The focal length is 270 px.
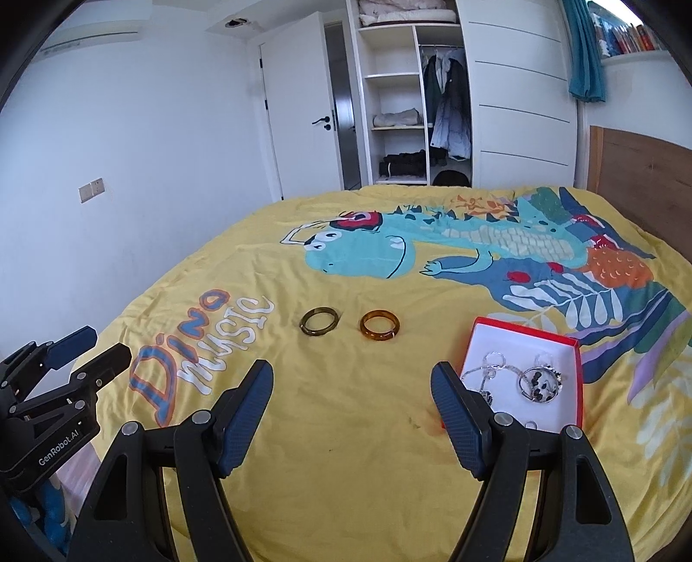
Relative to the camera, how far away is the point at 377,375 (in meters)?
0.408

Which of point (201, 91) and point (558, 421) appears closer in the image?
point (558, 421)

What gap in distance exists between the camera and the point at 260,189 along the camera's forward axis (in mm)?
2327

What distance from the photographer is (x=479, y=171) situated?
1.380 m

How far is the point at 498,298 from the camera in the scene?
50.6cm

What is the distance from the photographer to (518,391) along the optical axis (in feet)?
1.093

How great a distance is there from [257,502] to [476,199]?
4.171 ft

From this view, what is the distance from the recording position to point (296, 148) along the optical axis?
201.8 cm

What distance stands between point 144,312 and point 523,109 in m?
2.050

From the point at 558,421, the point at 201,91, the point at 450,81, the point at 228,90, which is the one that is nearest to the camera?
the point at 558,421

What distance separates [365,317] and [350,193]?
0.945m

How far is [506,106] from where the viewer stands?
3.546 feet

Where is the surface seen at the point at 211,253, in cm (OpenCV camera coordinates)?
(-54.3, -16.1, 92.3)

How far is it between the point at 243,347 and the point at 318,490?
311 mm

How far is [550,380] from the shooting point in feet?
1.075

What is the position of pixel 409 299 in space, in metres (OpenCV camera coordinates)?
(0.119, 0.010, 0.549)

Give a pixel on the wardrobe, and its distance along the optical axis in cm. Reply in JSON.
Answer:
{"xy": [414, 100], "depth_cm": 157.6}

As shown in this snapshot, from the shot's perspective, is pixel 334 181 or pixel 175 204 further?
pixel 334 181
